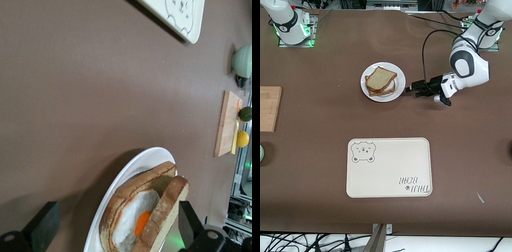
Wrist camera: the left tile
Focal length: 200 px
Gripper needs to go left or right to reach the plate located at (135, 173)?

Right.

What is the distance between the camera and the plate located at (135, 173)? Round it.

29 centimeters.

